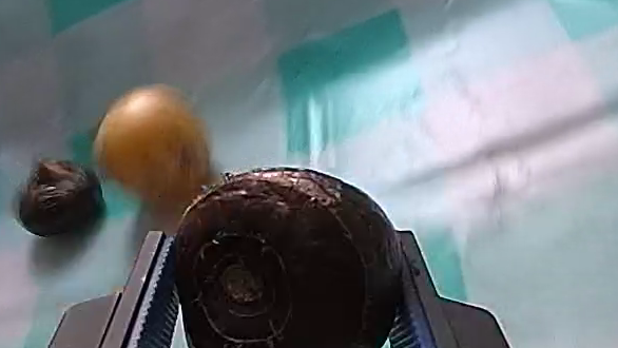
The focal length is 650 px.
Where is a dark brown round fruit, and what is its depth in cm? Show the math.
Location: (287, 284)
Opposite edges: (175, 282), (402, 282)
Apparent size = 402 - 175 = 227 px
Real size ~ 4.0 cm
Depth = focal length * real size / apparent size = 650 * 4.0 / 227 = 11.5 cm
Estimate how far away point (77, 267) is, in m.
0.245
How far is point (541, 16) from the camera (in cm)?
22.7
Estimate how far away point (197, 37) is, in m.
0.302
